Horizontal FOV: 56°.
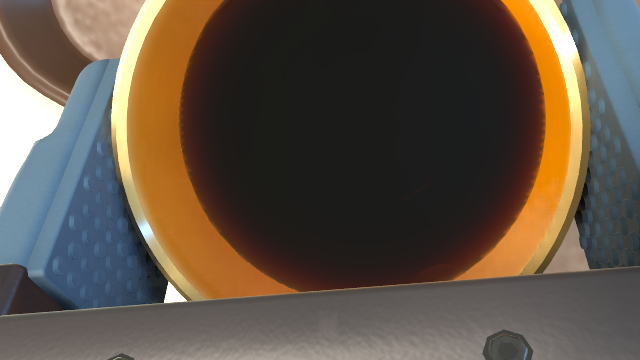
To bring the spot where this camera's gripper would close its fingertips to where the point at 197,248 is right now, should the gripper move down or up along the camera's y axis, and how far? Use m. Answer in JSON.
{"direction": "down", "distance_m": 0.033}

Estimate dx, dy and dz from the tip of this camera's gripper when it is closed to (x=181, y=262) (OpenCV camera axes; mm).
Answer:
(-33, 35, -11)

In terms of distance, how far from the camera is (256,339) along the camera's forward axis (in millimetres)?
68

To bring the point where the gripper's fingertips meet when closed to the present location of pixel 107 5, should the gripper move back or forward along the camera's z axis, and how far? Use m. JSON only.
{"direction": "forward", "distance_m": 0.113}

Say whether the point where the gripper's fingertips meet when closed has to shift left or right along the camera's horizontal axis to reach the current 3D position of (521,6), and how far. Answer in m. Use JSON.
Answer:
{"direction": "right", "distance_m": 0.031}

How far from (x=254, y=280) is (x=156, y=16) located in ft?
0.202

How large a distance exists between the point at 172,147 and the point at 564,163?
8.2 cm

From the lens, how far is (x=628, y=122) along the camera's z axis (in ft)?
0.279

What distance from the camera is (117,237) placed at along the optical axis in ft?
0.365

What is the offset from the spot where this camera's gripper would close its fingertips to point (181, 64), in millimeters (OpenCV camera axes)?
(-37, -7, 4)

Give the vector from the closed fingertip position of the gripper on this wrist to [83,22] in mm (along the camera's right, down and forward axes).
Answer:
(-103, -46, 116)

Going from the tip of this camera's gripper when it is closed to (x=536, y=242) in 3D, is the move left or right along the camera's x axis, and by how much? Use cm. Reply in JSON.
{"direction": "right", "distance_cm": 3.3}

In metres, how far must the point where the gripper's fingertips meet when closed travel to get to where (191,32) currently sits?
0.036

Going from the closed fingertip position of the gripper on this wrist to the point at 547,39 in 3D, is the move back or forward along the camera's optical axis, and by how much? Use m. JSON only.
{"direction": "back", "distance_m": 0.029}

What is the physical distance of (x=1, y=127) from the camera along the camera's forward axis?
0.264 metres

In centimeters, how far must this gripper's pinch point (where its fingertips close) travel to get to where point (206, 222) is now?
4.5

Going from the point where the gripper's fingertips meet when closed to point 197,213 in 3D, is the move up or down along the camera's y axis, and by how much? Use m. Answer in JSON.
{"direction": "down", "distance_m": 0.026}

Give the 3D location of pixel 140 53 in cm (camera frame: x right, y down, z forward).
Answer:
(-3.3, -2.3, 11.0)

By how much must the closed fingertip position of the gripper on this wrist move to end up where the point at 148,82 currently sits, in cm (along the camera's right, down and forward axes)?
(-4.0, -0.1, -1.1)
